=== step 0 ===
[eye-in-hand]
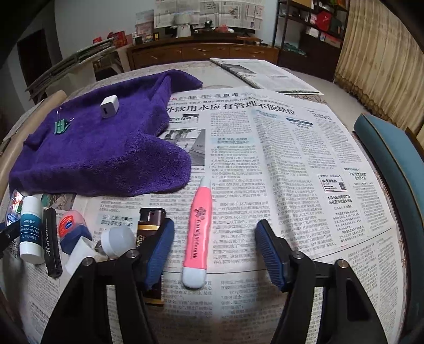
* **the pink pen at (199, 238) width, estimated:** 1.5 centimetres.
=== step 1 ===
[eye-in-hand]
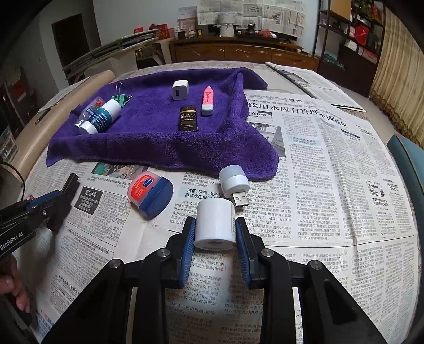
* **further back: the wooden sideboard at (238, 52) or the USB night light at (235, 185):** The wooden sideboard.
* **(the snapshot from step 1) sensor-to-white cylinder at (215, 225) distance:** 10.2 centimetres.
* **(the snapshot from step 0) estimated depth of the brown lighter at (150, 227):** 11.1 centimetres.
